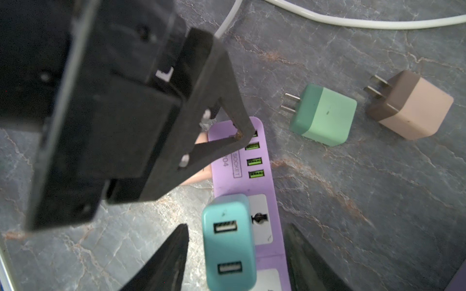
**Question:** If I rotate the picture 90 degrees clockwise, is the gripper above or below the teal plug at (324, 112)?
**Answer:** above

**Question:** To push the teal plug off the nearer of the photo's left and right edges, which side of it do I poke, left or right?
**Answer:** left

**Question:** If a scanner read this picture from top to bottom, which of the teal plug or the purple socket strip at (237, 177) would get scanned first?
**Answer:** the teal plug

